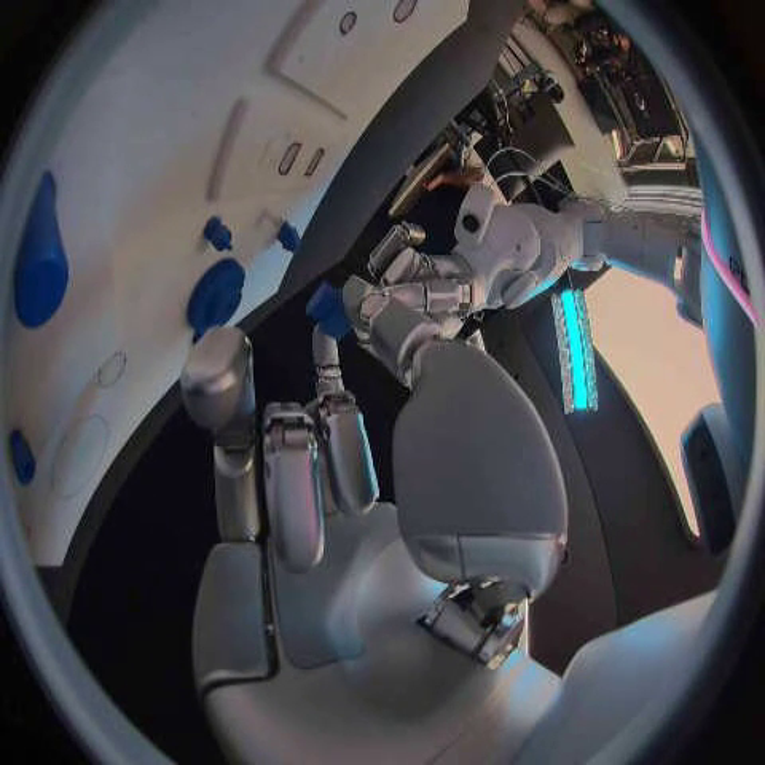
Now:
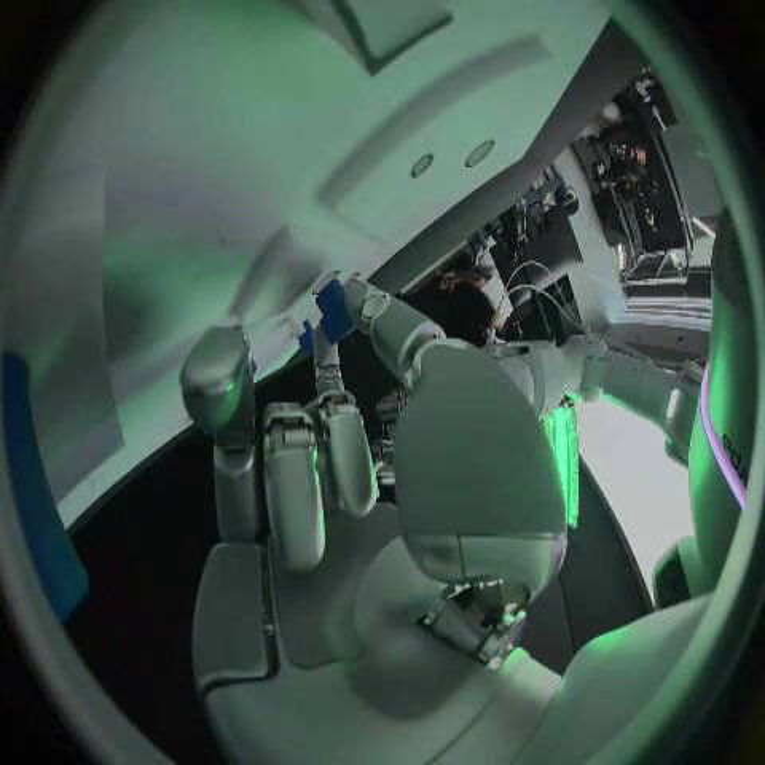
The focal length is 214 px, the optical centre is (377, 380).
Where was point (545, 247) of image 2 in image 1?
[533, 135]
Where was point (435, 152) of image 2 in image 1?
[357, 9]
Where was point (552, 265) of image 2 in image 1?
[542, 153]
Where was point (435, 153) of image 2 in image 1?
[357, 11]
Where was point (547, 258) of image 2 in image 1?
[536, 147]
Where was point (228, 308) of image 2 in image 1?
[205, 191]
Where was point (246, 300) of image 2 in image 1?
[219, 178]
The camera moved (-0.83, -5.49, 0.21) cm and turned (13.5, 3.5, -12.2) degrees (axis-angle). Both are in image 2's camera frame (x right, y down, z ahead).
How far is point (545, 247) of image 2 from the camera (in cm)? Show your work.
In image 1: (533, 135)
Lens distortion: too large to triangulate
Estimated depth ≈ 91.9 cm
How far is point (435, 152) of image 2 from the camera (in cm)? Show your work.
In image 1: (357, 9)
Lens distortion: too large to triangulate
Estimated depth ≈ 7.7 cm
